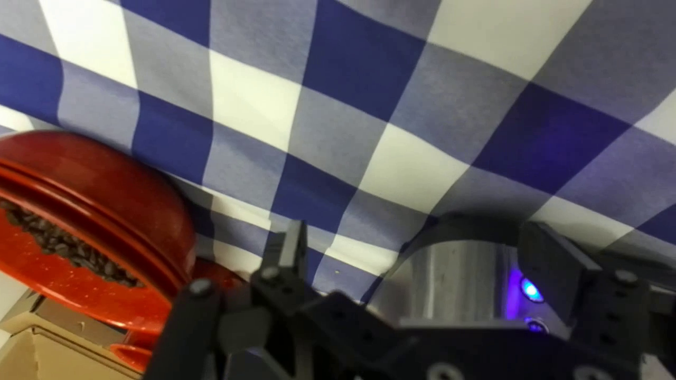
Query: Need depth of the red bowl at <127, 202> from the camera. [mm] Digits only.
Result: 192
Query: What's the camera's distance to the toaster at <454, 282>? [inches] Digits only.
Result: 6.4
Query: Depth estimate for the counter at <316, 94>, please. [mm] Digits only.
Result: 162
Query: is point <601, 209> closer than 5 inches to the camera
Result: no
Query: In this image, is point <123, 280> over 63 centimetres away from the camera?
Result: no
